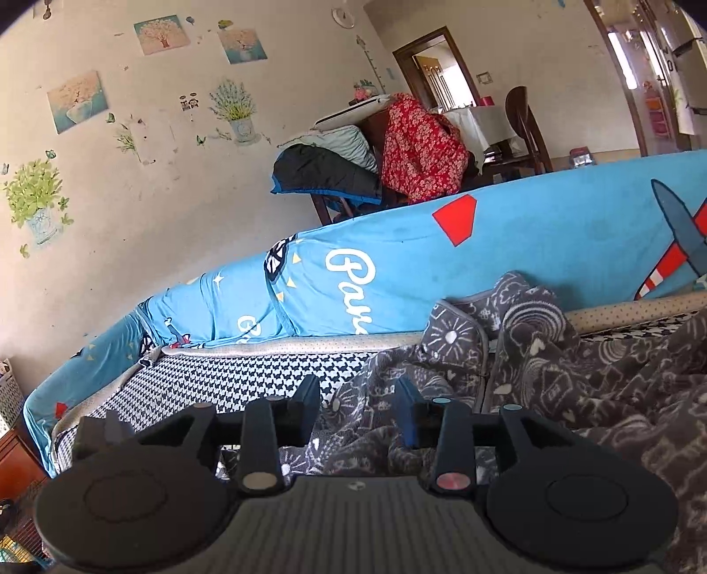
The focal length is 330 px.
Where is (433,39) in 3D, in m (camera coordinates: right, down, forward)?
(0.941, -3.245, 2.938)

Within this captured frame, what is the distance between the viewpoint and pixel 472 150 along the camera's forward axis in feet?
4.695

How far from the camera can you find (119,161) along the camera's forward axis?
46.54 inches

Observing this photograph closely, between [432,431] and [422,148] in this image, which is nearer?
[432,431]

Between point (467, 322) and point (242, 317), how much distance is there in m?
0.481

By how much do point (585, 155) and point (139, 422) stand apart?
3.993 metres

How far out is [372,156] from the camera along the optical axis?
144.9 centimetres

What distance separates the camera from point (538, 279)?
0.350 m

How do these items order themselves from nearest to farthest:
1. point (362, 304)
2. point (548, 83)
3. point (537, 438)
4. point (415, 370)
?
point (537, 438)
point (415, 370)
point (362, 304)
point (548, 83)

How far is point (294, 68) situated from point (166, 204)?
1.353 m

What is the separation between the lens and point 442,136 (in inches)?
45.40

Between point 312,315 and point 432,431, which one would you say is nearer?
point 432,431

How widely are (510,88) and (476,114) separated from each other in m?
2.262

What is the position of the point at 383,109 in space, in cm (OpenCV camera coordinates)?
(11.8, -83.2, 120.9)

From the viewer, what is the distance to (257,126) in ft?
5.585

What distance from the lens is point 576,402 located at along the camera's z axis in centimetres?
19.3

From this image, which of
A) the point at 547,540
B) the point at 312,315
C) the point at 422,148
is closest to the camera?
the point at 547,540

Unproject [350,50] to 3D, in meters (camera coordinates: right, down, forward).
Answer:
(-0.043, -2.202, 2.197)

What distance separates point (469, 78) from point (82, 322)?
13.933 feet

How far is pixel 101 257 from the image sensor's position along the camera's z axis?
117.1 centimetres

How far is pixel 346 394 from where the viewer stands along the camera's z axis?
37.3 centimetres

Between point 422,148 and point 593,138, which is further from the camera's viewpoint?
point 593,138

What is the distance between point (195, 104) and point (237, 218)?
28.92 inches
